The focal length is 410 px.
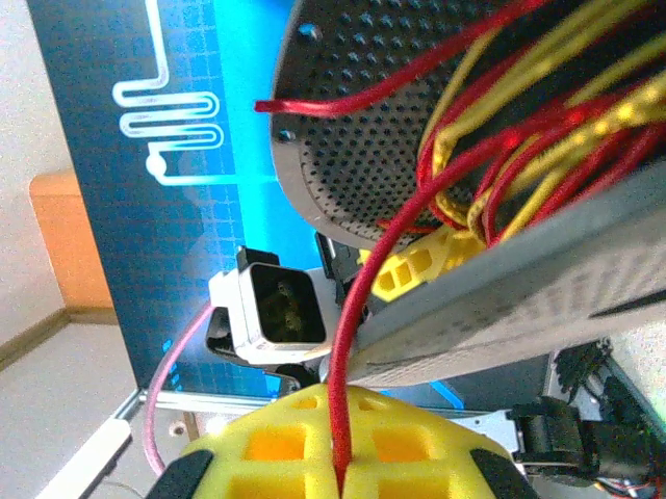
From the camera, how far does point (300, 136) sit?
11.0cm

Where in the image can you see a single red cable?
(349,322)

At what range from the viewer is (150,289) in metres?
0.882

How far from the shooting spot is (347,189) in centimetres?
13.5

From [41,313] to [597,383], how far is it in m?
2.256

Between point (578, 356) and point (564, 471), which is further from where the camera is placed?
point (578, 356)

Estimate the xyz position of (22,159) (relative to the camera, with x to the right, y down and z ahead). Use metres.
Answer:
(-1.391, -0.420, 1.795)

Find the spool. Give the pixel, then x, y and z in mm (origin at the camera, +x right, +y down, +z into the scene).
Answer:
(364, 135), at (8, -33, 114)

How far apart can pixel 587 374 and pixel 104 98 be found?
3.072 feet

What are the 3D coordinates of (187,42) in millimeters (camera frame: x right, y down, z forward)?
(-248, -358, 682)

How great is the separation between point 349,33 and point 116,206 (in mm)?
859

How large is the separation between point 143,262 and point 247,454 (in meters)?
0.885

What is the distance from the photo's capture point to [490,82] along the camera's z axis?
0.322 feet

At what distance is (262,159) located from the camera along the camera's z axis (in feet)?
2.410

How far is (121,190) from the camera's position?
804 millimetres

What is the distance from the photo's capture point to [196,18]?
0.666 m

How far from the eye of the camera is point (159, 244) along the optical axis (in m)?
0.836

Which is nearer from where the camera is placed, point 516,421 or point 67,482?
point 516,421

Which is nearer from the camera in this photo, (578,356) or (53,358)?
(578,356)
